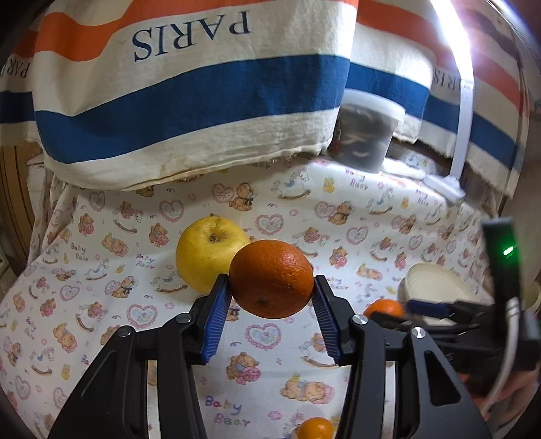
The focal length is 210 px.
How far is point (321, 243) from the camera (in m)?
0.292
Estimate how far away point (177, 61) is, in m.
0.139
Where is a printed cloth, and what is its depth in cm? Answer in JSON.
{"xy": [271, 216], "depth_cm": 26.7}
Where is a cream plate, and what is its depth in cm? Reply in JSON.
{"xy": [436, 284], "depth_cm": 27.7}
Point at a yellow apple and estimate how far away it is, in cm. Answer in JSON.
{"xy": [206, 253], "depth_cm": 19.1}
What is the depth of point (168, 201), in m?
0.246
